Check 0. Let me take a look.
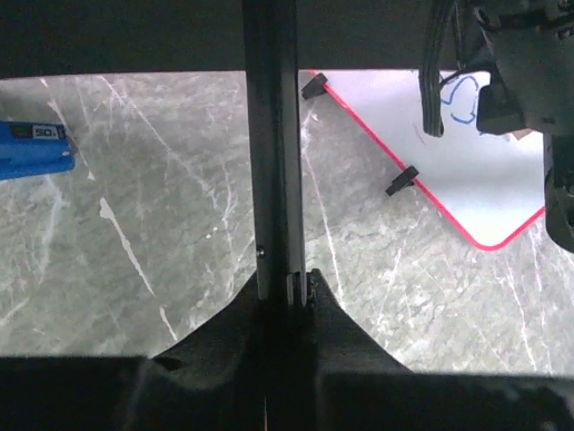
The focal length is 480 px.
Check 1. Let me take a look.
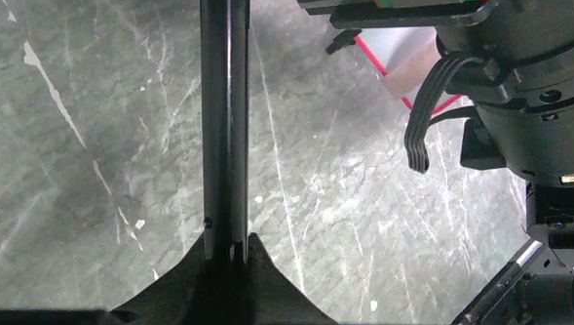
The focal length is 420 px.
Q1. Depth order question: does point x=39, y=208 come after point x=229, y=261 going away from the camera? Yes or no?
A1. yes

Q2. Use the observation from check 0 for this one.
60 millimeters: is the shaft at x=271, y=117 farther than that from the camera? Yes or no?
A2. yes

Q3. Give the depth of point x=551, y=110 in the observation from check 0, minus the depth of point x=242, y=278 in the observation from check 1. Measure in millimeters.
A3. 67 millimeters

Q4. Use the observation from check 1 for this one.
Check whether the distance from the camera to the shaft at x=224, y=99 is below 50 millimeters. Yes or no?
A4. no

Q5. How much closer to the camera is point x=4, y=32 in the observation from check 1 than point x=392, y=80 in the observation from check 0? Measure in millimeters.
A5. 221 millimeters

